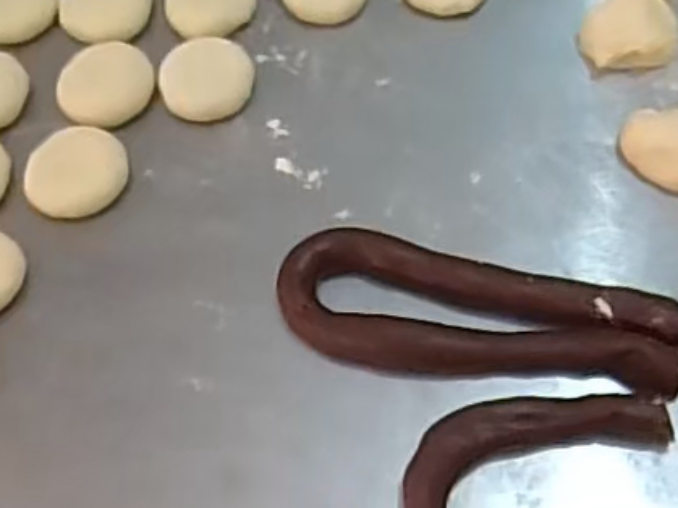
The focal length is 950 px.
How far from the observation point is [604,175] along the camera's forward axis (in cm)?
64.4

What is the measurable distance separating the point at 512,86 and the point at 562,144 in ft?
0.186

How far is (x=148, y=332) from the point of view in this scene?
0.603 metres

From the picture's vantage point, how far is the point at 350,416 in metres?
0.572

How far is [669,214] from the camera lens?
0.624 metres

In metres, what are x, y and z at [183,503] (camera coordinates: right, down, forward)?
(-0.091, 0.146, 0.563)

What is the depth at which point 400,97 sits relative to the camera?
683 millimetres

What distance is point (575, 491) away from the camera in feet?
1.771

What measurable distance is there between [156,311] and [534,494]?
257 mm

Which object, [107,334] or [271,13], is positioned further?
[271,13]

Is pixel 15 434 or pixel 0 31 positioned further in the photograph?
pixel 0 31

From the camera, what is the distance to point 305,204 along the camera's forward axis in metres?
0.643

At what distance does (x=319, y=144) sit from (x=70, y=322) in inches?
8.16

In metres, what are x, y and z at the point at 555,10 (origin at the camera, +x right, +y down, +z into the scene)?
(0.164, -0.184, 0.711)

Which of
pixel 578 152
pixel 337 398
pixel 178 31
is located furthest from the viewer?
pixel 178 31

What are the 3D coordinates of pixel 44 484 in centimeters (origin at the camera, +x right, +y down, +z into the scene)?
(-17.4, 13.6, 56.7)

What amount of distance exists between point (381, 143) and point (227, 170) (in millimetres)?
109

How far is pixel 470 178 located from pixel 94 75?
279mm

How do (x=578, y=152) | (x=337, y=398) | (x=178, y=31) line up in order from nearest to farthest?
(x=337, y=398) < (x=578, y=152) < (x=178, y=31)

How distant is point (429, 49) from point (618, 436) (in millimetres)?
316

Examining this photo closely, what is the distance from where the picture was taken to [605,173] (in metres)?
0.644

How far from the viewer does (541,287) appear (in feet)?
1.924

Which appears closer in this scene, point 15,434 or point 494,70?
point 15,434
